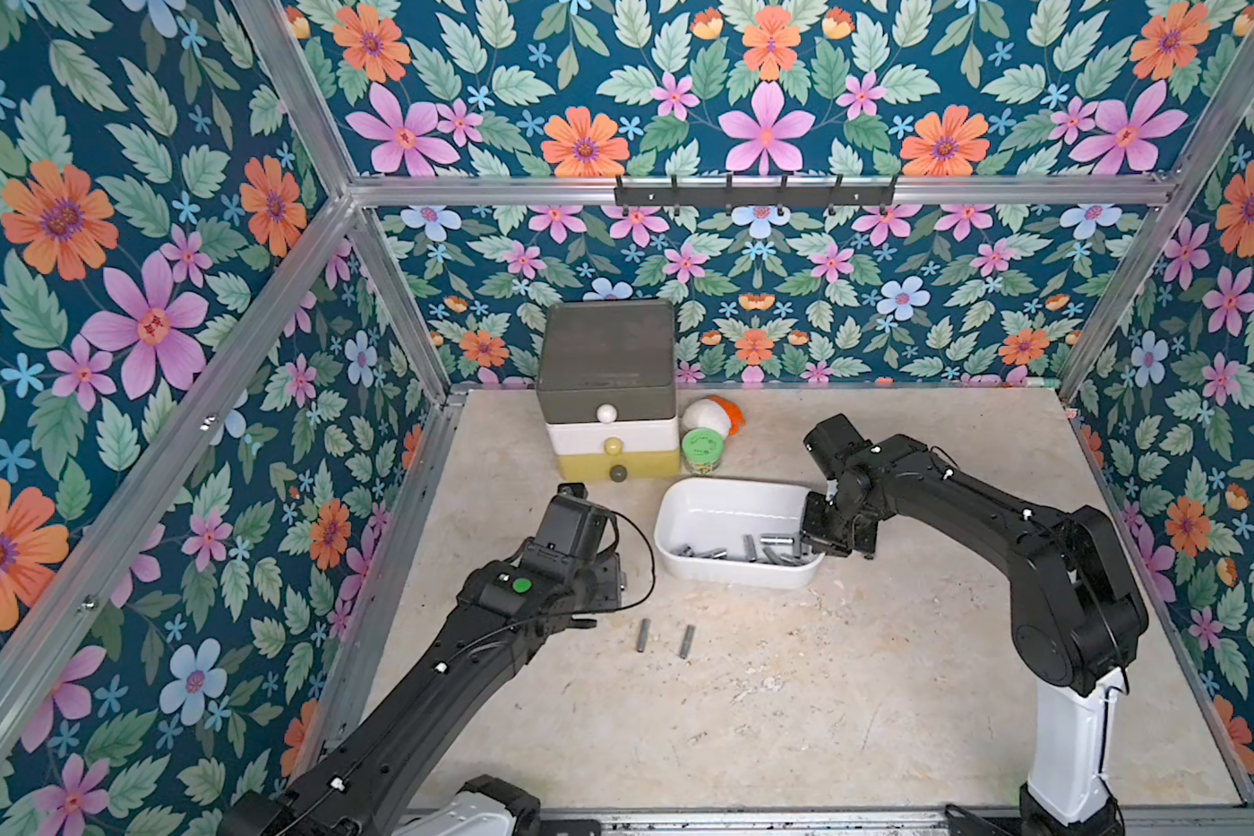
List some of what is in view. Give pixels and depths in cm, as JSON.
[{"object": "grey white yellow drawer box", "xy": [607, 384], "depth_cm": 94.2}, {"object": "white orange ball toy", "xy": [715, 413], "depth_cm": 110.9}]
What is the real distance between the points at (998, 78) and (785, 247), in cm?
35.9
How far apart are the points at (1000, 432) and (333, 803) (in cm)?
109.3
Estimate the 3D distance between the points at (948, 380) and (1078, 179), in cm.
41.5
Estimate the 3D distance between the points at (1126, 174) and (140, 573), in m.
1.30
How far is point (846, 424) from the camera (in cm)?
80.0
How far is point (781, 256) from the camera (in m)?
1.06
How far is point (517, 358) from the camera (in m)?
1.22
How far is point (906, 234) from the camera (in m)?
1.03
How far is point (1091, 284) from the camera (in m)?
1.10
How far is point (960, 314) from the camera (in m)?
1.15
